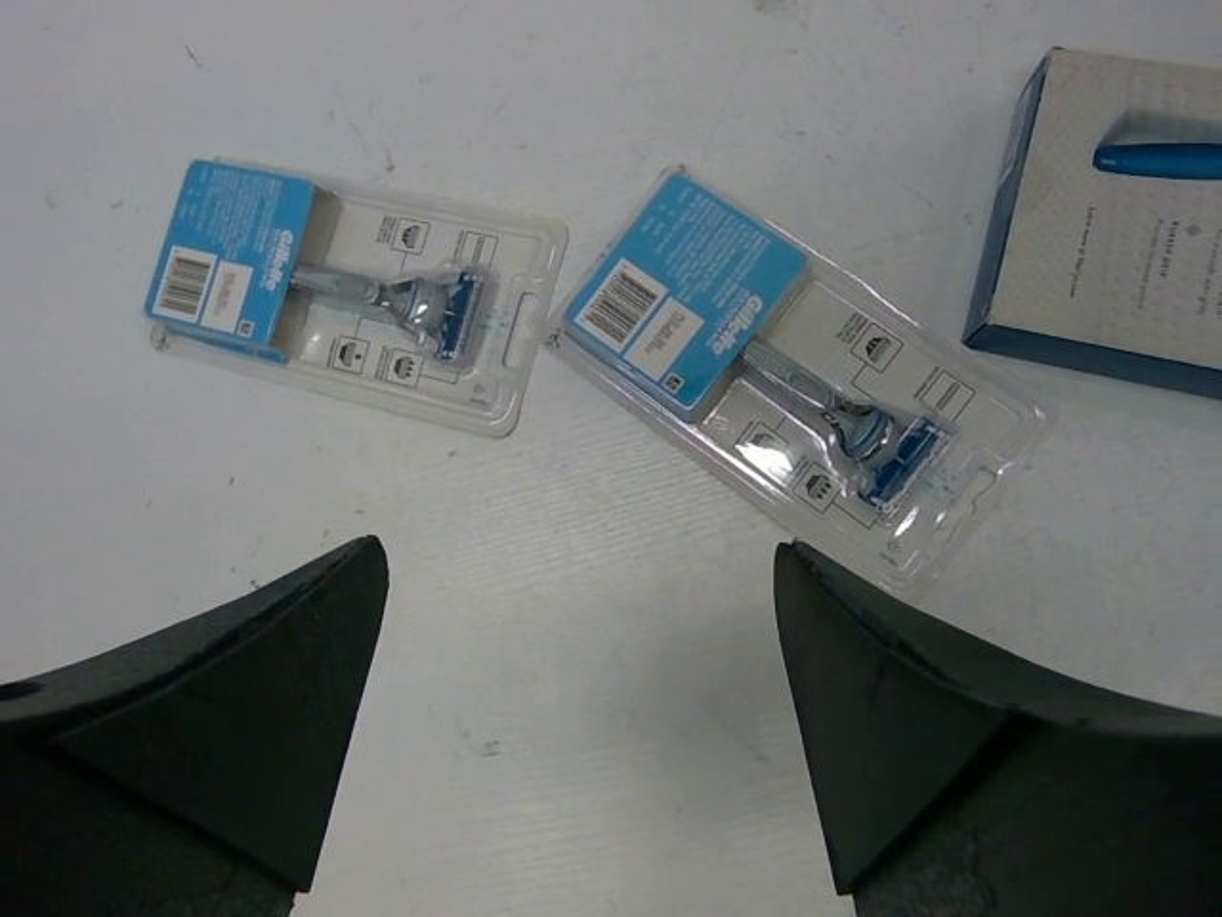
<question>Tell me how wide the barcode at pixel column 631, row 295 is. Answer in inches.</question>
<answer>0.9 in</answer>
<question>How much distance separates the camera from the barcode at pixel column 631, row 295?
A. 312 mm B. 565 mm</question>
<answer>A</answer>
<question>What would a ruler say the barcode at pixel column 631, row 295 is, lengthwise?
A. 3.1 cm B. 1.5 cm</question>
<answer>A</answer>
